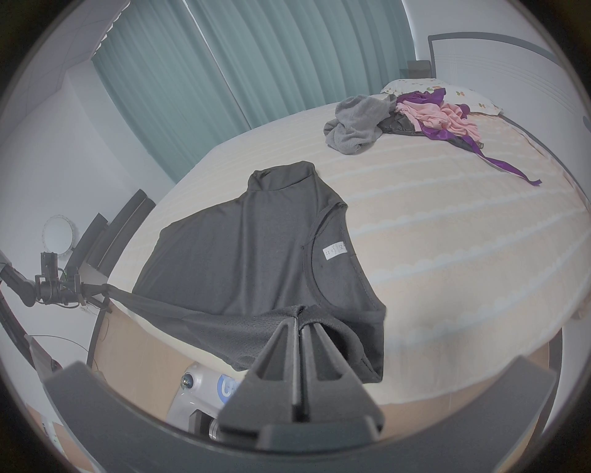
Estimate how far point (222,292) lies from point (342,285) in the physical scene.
about 183 millimeters

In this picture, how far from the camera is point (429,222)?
about 191 millimeters

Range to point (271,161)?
about 505 millimeters

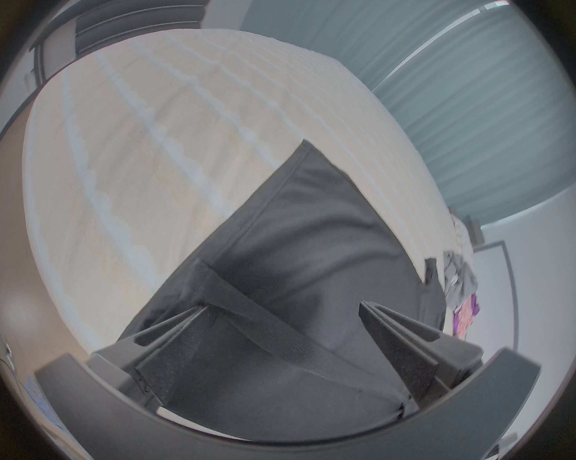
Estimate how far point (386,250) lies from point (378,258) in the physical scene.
about 30 millimeters

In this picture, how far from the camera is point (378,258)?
about 200 millimeters

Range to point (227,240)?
about 114 millimeters

